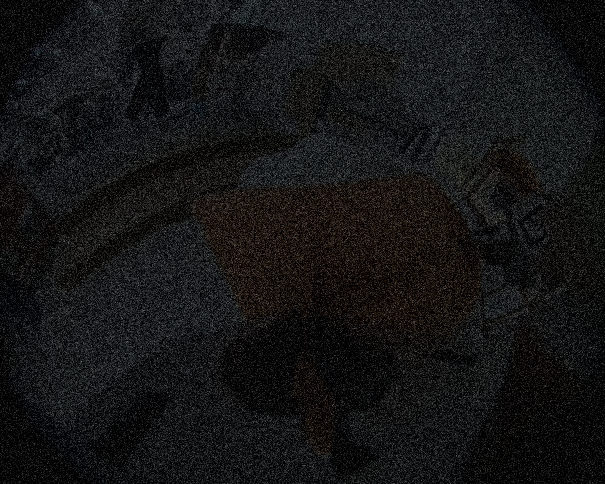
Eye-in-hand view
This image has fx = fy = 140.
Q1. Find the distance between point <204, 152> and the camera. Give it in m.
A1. 0.693 m

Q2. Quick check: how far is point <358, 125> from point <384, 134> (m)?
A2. 0.177 m

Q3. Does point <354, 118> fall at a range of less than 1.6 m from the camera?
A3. Yes

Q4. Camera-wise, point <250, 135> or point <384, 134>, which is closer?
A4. Point <384, 134>

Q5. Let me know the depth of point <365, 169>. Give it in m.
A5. 0.445 m

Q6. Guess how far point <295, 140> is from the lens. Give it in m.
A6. 1.093 m

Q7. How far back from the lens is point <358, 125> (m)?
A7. 0.741 m

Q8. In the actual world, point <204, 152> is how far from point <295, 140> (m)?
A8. 0.751 m

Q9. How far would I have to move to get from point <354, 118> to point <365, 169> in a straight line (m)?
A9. 0.637 m

